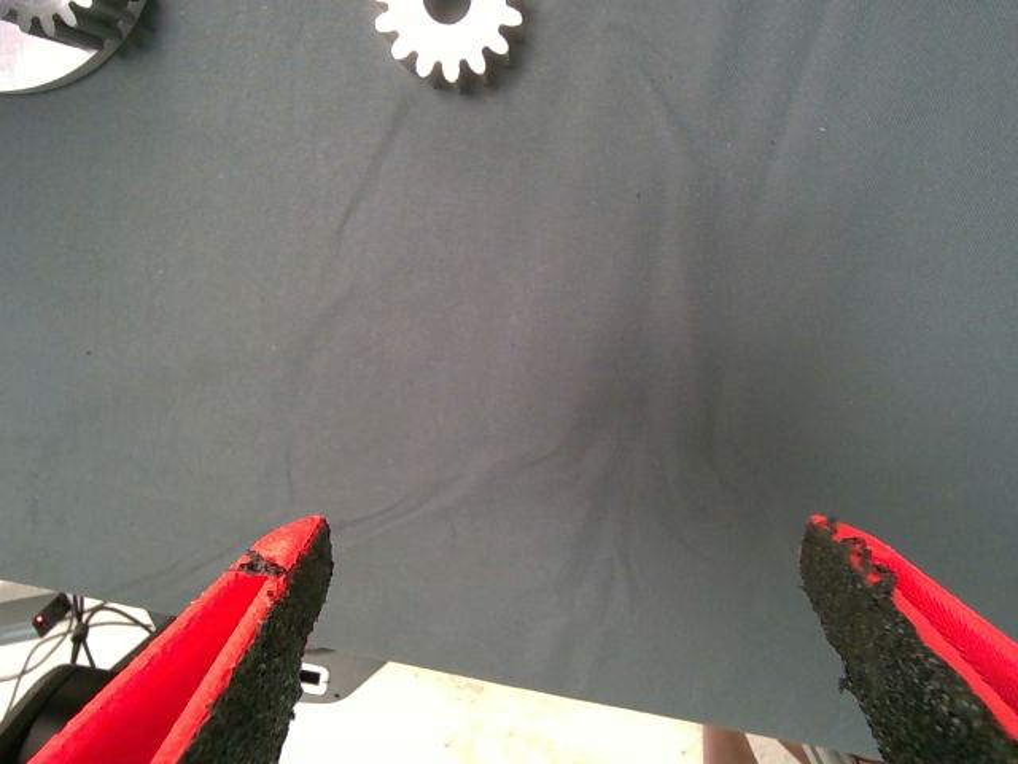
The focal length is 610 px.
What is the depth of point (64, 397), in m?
0.27
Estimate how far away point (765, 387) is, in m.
0.27
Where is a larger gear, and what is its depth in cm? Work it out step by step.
Pixel: (442, 51)
Edge pixels: (392, 42), (508, 42)
Apparent size = 508 - 392 = 116 px
True size ≈ 3.9 cm
Distance from the camera = focal length · true size / apparent size = 610 · 3.9 / 116 = 20.5 cm
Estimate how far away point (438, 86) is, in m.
0.23
